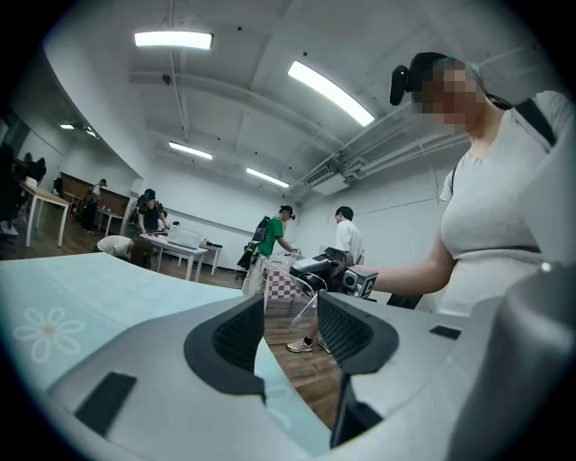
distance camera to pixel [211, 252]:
3.96 m
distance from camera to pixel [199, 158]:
3.73 m
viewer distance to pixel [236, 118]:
2.57 m
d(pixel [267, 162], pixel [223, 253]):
3.29 m
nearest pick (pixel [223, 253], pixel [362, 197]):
pixel [362, 197]
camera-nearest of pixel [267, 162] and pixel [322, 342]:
pixel [322, 342]
